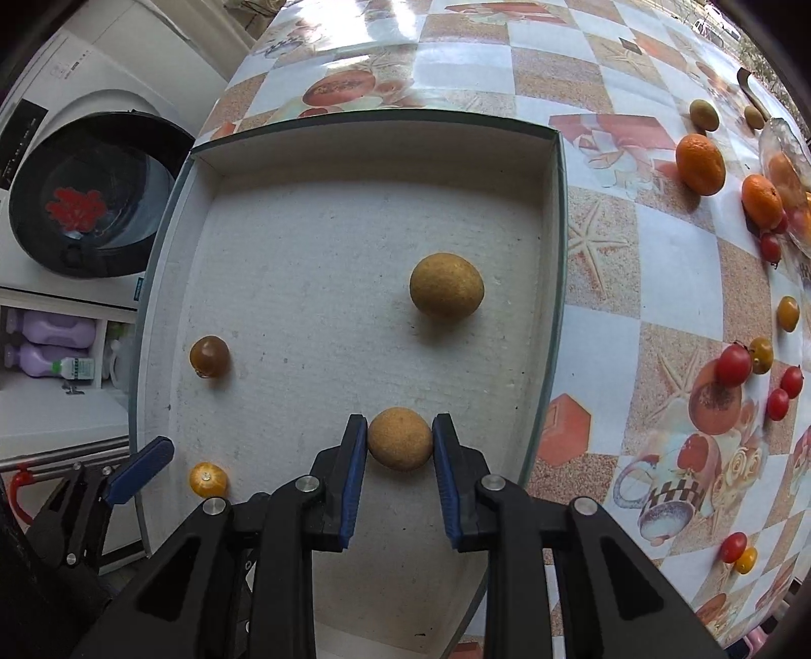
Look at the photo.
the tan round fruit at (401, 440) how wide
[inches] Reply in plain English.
For the tan round fruit at (401, 440), the width is 1.0 in.
